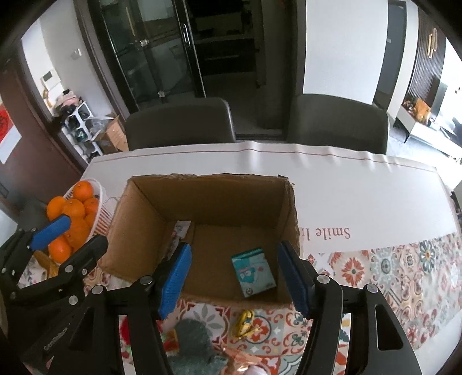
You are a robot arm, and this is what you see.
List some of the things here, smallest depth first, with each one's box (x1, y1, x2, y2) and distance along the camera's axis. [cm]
1. small yellow toy: [233, 310, 260, 339]; 22.4 cm
2. teal packet: [231, 248, 276, 297]; 25.2 cm
3. brown cardboard box: [100, 174, 299, 308]; 29.7 cm
4. orange fruit: [84, 213, 96, 228]; 30.7 cm
5. white plastic basket: [64, 179, 117, 242]; 33.5 cm
6. orange fruit: [83, 197, 99, 215]; 34.8 cm
7. orange fruit: [72, 180, 94, 202]; 35.1 cm
8. dark gray chair: [287, 94, 390, 154]; 43.9 cm
9. dark gray chair: [124, 97, 236, 151]; 45.7 cm
10. brown cardboard box: [96, 116, 129, 153]; 132.1 cm

